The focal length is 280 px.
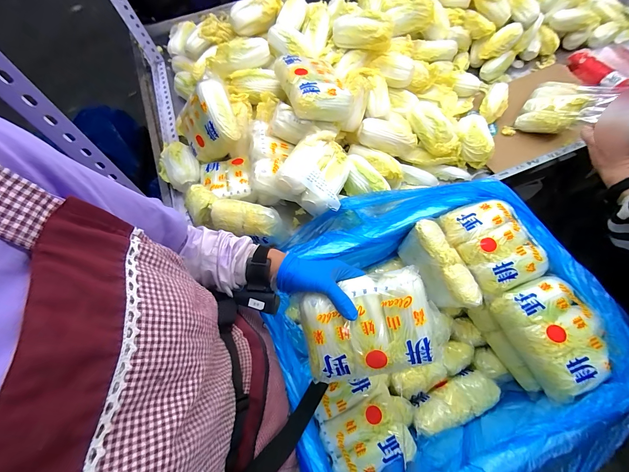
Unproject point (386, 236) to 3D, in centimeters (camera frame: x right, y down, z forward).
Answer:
(14.9, 0.1, 58.6)

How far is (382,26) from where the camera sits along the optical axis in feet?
2.303

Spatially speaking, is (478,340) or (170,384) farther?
(478,340)

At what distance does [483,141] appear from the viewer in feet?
2.253

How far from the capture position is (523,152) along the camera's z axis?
2.590ft

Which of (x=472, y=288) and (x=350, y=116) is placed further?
(x=350, y=116)

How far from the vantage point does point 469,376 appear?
60.7cm

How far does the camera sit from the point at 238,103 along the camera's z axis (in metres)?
0.693

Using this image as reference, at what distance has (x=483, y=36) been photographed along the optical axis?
0.873 m

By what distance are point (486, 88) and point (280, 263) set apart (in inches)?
34.59

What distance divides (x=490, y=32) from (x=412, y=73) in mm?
342

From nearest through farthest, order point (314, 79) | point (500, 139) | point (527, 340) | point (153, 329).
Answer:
point (153, 329) < point (527, 340) < point (314, 79) < point (500, 139)

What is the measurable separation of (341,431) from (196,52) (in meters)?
1.099

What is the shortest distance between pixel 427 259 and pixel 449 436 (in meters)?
0.338

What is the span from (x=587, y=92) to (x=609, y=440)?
800mm

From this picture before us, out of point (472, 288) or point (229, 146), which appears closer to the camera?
point (472, 288)

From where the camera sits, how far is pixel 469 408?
56.2cm

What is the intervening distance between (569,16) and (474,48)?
1.152 ft

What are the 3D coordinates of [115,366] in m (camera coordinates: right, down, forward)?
(-0.119, 0.078, 0.168)

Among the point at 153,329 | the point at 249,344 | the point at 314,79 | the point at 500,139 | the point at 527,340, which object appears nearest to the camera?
the point at 153,329

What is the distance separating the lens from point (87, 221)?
19.5 cm

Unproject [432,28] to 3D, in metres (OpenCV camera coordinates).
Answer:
(0.347, -0.606, 0.824)

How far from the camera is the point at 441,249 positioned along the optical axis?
557mm
